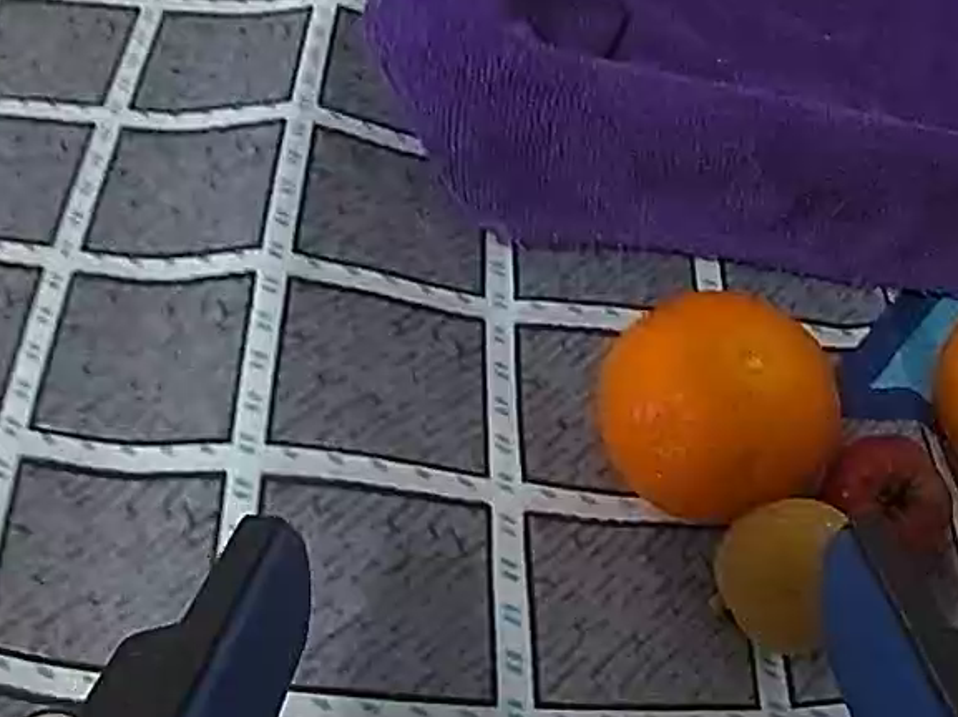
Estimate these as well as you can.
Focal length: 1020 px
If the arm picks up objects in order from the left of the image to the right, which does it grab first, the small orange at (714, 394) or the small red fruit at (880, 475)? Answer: the small orange
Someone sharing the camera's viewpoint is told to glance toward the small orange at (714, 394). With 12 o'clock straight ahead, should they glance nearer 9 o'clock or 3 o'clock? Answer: 3 o'clock
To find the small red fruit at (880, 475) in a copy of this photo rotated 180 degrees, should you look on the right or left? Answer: left
